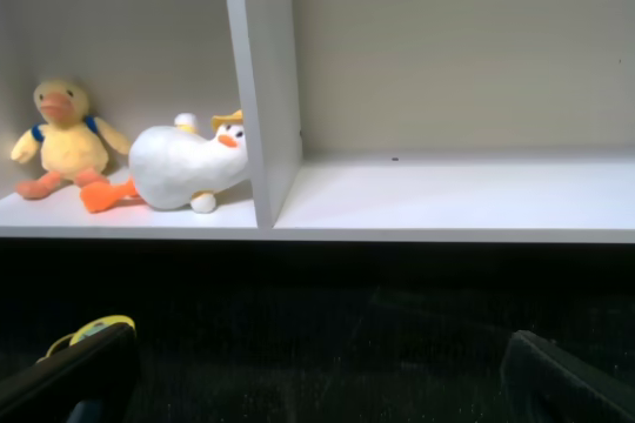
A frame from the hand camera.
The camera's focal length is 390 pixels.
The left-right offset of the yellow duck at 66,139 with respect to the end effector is 0.279 metres left.
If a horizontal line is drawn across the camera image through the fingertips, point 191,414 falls below it.
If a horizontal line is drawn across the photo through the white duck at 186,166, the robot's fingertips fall below it.
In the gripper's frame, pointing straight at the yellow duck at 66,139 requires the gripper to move down.
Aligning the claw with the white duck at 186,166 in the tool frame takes 0.121 metres left and 0.046 metres down.
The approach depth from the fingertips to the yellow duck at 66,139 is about 0.320 metres.
